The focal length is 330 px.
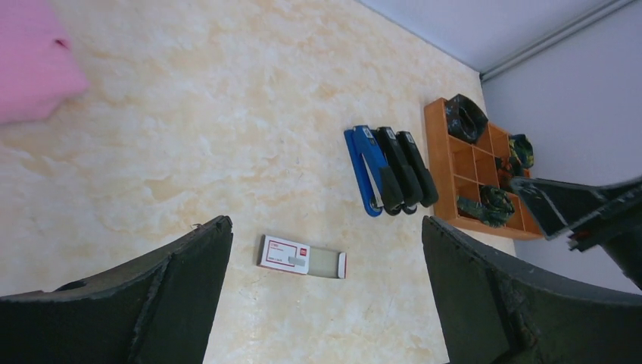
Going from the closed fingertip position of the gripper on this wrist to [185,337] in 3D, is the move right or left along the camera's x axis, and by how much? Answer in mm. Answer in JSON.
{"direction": "left", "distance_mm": 44}

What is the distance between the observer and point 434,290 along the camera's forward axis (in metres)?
0.133

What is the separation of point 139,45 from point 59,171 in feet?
0.586

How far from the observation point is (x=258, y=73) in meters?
0.491

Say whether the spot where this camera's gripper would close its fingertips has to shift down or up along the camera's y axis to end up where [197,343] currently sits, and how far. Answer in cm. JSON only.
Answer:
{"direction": "down", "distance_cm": 3.6}

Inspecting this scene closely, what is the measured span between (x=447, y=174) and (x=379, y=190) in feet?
0.624

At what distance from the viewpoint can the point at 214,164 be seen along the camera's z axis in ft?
1.358

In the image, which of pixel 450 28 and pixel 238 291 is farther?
pixel 450 28

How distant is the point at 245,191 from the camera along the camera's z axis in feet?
1.405

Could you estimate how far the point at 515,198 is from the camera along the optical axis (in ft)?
2.479

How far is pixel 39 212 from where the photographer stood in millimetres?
303

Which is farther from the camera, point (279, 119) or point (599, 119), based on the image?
point (599, 119)

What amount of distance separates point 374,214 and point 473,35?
0.606 metres

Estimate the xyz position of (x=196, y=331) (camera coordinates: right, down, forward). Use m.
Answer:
(-0.043, 0.050, 0.109)

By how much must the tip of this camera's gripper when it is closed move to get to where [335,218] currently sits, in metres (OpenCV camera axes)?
(0.014, 0.035, 0.352)

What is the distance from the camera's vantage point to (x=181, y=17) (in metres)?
0.442

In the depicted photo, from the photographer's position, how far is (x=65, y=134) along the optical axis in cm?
33.1

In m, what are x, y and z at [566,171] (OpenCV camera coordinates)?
(0.581, -0.027, 0.781)

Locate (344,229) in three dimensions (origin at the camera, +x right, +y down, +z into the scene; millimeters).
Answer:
(29, 73, 504)

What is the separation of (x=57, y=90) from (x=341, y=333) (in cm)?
42.8

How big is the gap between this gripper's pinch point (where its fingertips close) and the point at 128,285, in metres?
0.088

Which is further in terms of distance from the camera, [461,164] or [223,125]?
[461,164]

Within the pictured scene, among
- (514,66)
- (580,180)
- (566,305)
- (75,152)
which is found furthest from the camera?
(514,66)

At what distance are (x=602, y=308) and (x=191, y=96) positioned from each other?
44.7 cm

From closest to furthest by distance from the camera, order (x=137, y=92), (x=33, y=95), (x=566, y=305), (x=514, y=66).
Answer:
(x=566, y=305) < (x=33, y=95) < (x=137, y=92) < (x=514, y=66)

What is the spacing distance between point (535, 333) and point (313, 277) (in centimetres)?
40.0

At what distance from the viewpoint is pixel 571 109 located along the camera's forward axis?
79.2 centimetres
